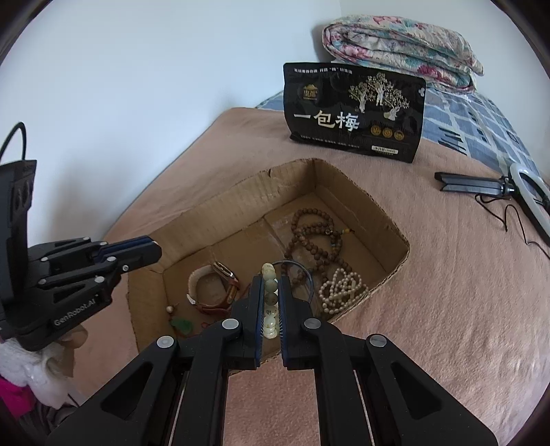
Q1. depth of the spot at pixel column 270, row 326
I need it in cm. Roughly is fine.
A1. 11 cm.

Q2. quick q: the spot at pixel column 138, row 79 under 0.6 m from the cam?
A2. Yes.

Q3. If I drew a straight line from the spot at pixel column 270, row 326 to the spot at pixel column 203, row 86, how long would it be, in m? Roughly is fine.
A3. 0.54 m.

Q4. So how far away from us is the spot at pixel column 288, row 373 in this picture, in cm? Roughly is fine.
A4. 17 cm.

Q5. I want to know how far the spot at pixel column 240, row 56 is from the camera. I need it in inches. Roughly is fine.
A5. 18 in.

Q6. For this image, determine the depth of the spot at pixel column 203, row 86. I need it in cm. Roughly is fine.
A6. 42 cm.

